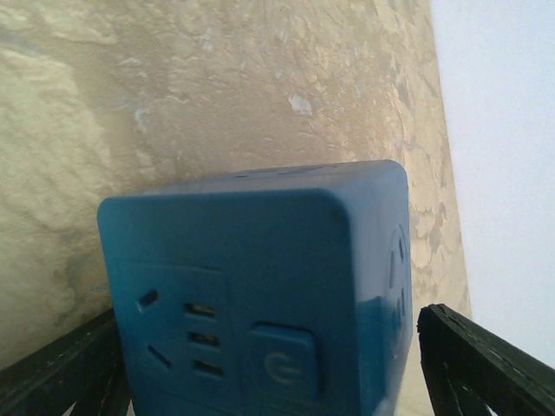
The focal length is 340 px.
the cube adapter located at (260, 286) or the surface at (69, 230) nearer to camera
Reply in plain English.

Of the cube adapter located at (260, 286) and the surface at (69, 230), the camera is closer to the cube adapter located at (260, 286).

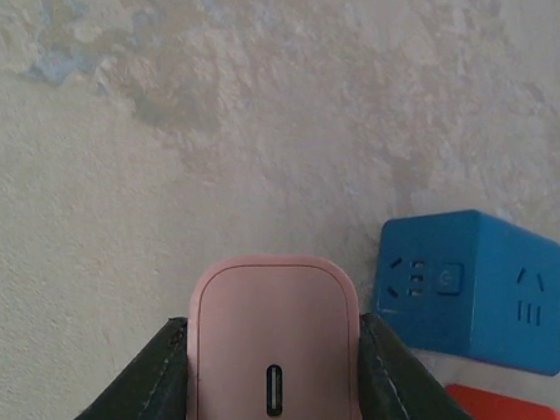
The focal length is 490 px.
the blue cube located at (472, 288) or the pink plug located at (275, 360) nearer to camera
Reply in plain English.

Of the blue cube located at (472, 288) and the pink plug located at (275, 360), the camera is closer to the pink plug.

